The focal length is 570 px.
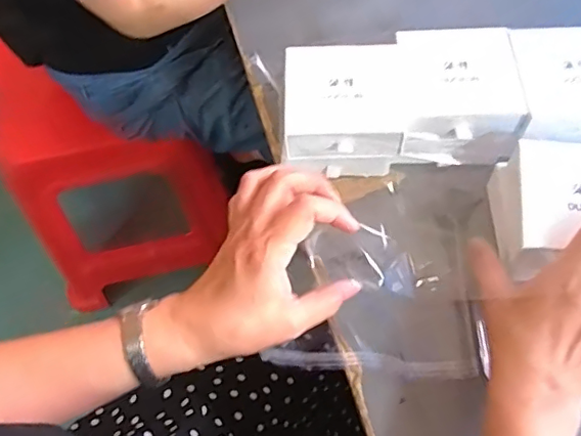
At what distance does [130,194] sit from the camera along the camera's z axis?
4.329ft

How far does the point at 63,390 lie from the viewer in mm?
355

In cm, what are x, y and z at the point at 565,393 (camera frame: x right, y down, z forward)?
(16.8, 10.7, 34.9)

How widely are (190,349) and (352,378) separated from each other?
0.136 meters

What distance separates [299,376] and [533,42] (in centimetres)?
41.0

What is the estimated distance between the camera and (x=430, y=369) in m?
0.417

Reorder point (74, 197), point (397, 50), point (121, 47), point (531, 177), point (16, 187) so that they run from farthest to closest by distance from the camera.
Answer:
point (74, 197), point (16, 187), point (121, 47), point (397, 50), point (531, 177)

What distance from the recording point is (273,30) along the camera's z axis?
60.9 cm

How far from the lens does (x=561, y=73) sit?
0.454 metres

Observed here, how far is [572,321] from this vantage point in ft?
1.162

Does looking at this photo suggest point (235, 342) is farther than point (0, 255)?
No

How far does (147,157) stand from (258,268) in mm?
588

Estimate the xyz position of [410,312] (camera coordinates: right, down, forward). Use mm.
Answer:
(93, 73, 440)

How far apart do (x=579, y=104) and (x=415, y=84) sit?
4.93 inches

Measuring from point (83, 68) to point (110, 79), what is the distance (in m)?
0.034

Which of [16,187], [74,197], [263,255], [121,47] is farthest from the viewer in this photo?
[74,197]

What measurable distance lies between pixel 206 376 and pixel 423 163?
32.0cm

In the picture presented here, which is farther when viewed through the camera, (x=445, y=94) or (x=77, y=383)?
(x=445, y=94)

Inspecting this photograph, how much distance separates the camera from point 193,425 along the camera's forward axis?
512 mm

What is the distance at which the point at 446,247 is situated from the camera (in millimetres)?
487

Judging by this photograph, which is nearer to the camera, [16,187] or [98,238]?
[16,187]

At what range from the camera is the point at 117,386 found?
1.184 ft

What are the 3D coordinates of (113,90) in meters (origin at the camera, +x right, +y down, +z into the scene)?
(-0.228, -0.163, 0.730)
